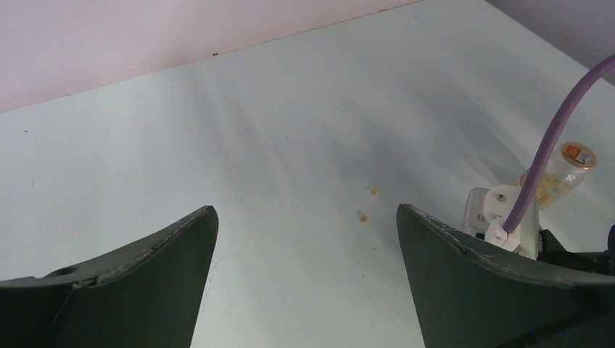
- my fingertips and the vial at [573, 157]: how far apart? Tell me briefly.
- 14.2 inches, roughly.
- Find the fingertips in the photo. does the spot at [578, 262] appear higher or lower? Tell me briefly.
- In the photo, the spot at [578, 262] appears lower than the fingertips.
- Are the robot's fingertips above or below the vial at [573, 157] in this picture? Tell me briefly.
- The robot's fingertips appear below the vial at [573, 157] in the picture.
